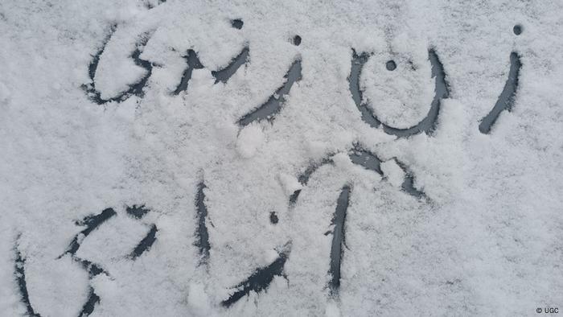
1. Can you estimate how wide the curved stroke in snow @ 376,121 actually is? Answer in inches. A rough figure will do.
5in
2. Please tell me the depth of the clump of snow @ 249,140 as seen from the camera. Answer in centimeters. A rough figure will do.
71cm
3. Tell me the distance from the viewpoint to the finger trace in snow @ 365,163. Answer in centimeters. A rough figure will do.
71cm
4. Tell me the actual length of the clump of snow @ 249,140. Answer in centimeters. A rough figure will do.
4cm
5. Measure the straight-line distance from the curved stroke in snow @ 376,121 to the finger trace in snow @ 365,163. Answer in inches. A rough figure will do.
2in
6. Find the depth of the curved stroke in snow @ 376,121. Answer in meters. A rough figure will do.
0.72m
